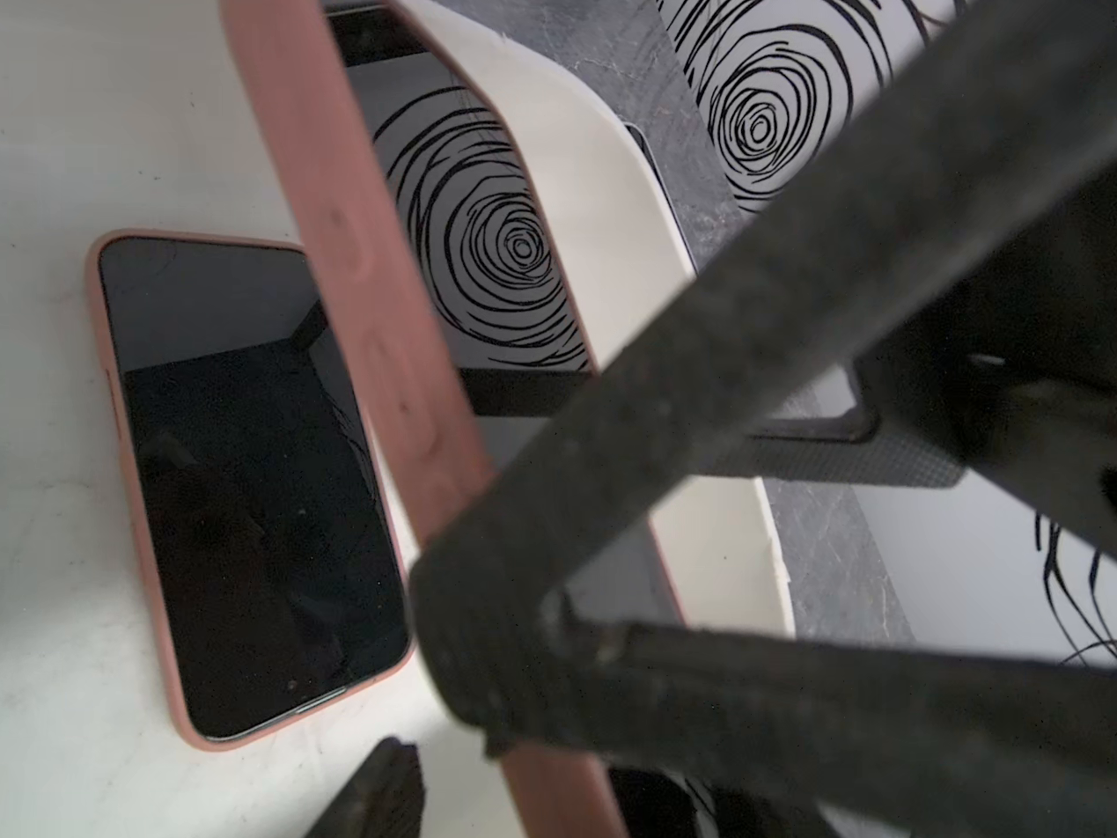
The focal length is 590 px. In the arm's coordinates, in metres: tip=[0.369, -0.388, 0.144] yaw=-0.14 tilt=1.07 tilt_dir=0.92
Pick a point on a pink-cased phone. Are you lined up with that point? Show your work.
Pink-cased phone: at (128, 233)
Going straight down, the gripper lands at: (290, 729)
Offset right in the image ≈ -0.075 m
Offset up in the image ≈ 0.134 m
Image right, in the arm's axes = (cos(yaw), sin(yaw)) = (cos(-0.14), sin(-0.14)) = (0.990, -0.140)
Image up, in the arm's axes = (-sin(yaw), cos(yaw)) = (0.140, 0.990)
Move = offset right × image right + offset up × image up = -0.075 × (0.990, -0.140) + 0.134 × (0.140, 0.990) = (-0.055, 0.143) m
Target = tip + move = (0.369, -0.388) + (-0.055, 0.143) = (0.314, -0.245) m
Distance to move = √((-0.055)² + 0.143²) = 0.153 m
Lined up (within 0.02 m)? 0.153 ≥ 0.02, so no
